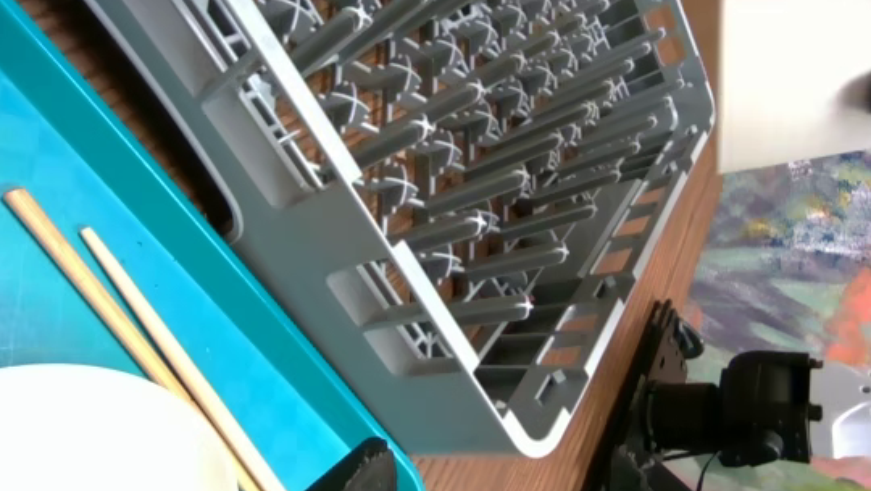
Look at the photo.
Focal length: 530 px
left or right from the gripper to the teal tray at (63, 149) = left
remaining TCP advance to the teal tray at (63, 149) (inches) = 5.5
